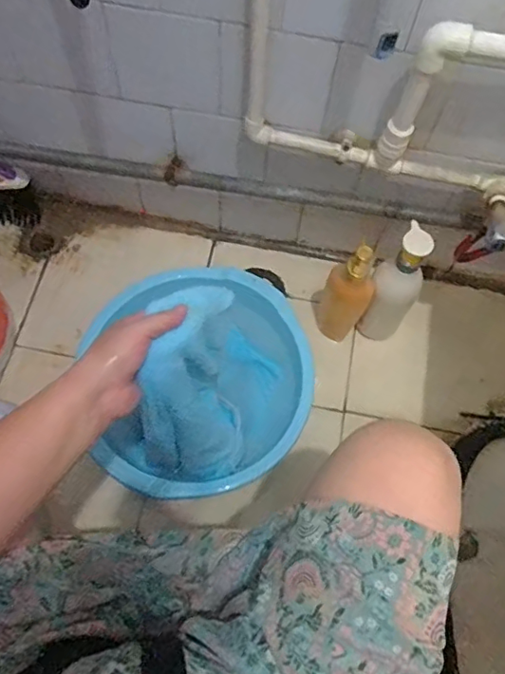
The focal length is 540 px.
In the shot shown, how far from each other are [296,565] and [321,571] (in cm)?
3.2

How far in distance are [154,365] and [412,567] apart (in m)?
0.270

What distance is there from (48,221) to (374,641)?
932 mm

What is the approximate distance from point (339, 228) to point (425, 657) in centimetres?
76.0

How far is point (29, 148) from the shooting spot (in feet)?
3.124

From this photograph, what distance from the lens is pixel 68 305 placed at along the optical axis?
1028 mm

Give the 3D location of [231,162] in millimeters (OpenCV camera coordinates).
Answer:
(-34, -276, 857)

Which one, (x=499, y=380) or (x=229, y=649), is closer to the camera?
(x=229, y=649)

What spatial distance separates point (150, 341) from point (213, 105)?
1.531 ft

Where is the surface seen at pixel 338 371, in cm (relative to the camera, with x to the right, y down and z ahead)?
(16.0, 6.4, 100.6)

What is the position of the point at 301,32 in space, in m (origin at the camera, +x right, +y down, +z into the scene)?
(0.058, -0.361, 0.642)

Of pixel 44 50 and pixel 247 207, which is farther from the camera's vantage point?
pixel 247 207

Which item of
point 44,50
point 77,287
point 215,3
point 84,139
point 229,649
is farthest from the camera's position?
point 77,287

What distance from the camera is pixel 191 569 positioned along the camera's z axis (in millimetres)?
570

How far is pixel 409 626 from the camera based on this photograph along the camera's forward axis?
15.87 inches

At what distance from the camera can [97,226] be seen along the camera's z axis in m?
1.064

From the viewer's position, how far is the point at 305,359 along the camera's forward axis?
0.801 meters

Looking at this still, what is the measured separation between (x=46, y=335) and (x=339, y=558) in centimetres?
76.8

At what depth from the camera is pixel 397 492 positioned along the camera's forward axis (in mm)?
432

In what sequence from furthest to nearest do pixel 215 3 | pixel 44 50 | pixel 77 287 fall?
pixel 77 287
pixel 44 50
pixel 215 3

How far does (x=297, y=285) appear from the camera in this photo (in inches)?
41.70

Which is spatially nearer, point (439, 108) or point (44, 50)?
point (439, 108)

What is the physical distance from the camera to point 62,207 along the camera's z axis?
3.466 feet
